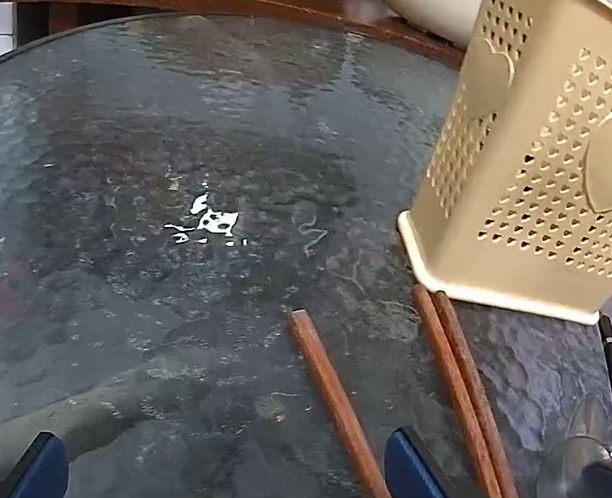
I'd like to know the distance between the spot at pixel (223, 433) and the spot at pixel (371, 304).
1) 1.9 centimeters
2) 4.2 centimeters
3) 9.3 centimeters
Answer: 3
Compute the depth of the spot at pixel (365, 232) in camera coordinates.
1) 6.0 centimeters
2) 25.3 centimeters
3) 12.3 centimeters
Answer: 2
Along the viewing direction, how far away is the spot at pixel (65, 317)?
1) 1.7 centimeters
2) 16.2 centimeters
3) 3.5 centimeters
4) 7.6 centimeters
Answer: 2
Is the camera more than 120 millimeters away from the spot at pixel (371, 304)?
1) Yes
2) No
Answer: 1
